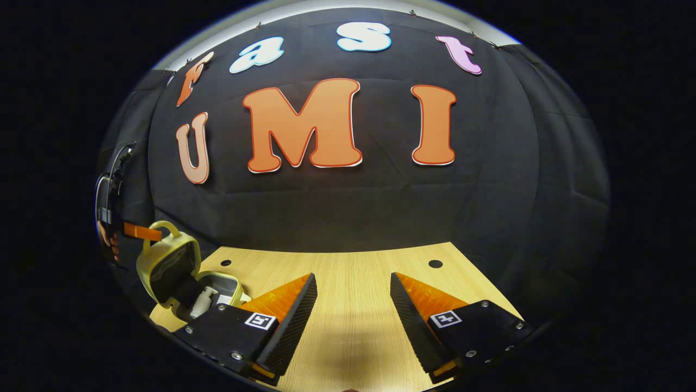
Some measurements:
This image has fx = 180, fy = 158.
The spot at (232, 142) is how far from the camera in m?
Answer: It's roughly 0.420 m from the lens.
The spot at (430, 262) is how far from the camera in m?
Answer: It's roughly 0.529 m from the lens.
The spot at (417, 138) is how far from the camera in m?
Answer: It's roughly 0.423 m from the lens.
